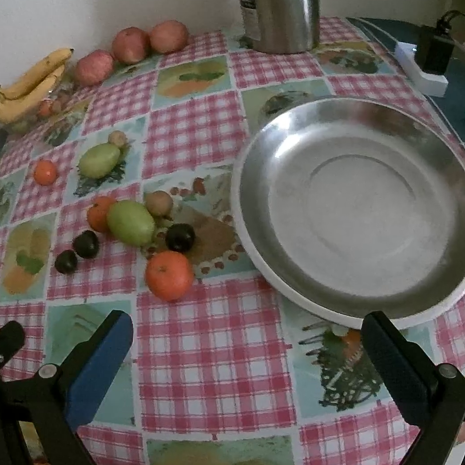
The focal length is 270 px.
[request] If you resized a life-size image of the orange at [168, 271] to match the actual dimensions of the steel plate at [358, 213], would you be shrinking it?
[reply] no
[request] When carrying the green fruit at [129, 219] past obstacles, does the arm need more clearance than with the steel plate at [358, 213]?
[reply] no
